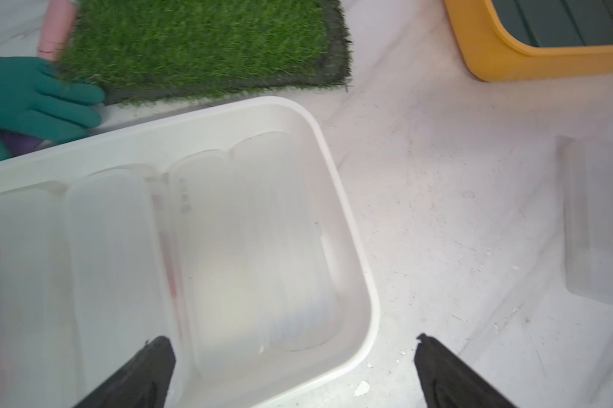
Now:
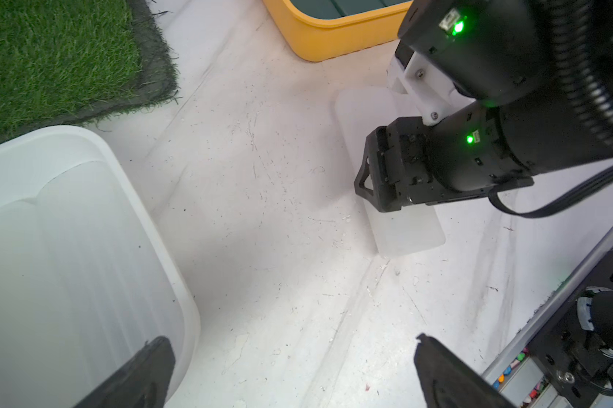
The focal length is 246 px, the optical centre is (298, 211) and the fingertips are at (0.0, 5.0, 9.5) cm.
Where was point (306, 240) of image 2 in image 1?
[445, 260]
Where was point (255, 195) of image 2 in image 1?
[404, 202]
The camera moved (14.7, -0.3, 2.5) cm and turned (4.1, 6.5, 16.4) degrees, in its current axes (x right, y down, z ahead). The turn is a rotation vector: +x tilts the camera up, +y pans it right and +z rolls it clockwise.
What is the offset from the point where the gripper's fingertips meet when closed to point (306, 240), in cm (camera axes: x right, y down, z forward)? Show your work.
In image 1: (445, 260)
Lens distortion: small
Corrected for the turn = (445, 260) rotated by (-4.1, -6.5, -16.4) degrees = (421, 237)
Disparity in x = 421 - 306 = 115 px
Pixels from centre = 421 - 298 = 123 px
Depth = (focal length · move right - pixels from centre · move ahead) / disparity = (246 · 14.7 - 123 · 2.5) / 115 = (3616.2 - 307.5) / 115 = 3308.7 / 115 = 28.8 cm
Right of the camera ≈ 0.9 cm
Down from the camera ≈ 3.2 cm
From the fingertips = (right, down, depth) - fingertips = (0.9, 3.2, 28.8) - (0.0, 5.0, 9.5) = (0.9, -1.8, 19.3) cm
Would closing now pinch that exact spot? no
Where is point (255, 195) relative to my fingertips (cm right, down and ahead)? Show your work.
In image 1: (404, 202)
Lens distortion: small
Corrected for the turn = (404, 202) rotated by (-4.1, -6.5, -16.4) degrees = (368, 195)
Disparity in x = 368 - 255 = 113 px
Pixels from centre = 368 - 298 = 70 px
Depth = (focal length · move right - pixels from centre · move ahead) / disparity = (246 · 14.7 - 70 · 2.5) / 113 = (3616.2 - 175) / 113 = 3441.2 / 113 = 30.5 cm
Right of the camera = (x - centre x) · depth / focal length = (255 - 298) · 30.5 / 246 = -5.3 cm
Down from the camera = (y - centre y) · depth / focal length = (195 - 211) · 30.5 / 246 = -2.0 cm
From the fingertips = (right, down, depth) - fingertips = (-5.3, -2.0, 30.5) - (0.0, 5.0, 9.5) = (-5.3, -7.0, 21.0) cm
Would closing now pinch that exact spot? no
